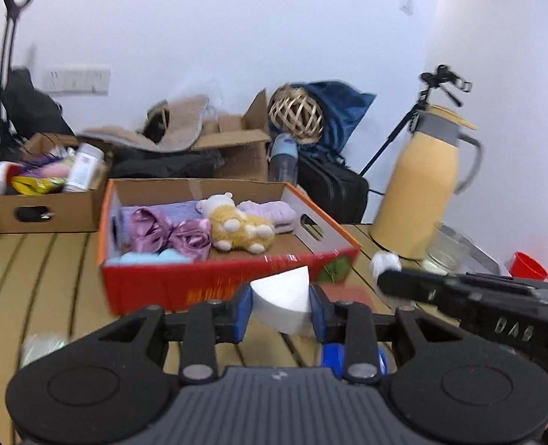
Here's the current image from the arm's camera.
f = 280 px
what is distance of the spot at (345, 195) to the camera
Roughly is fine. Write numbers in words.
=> fifty-nine centimetres
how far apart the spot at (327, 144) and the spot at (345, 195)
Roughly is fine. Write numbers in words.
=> forty centimetres
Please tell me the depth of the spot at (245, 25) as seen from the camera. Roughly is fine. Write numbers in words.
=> eighty centimetres
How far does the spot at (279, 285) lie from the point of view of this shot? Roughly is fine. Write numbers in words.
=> fifteen centimetres
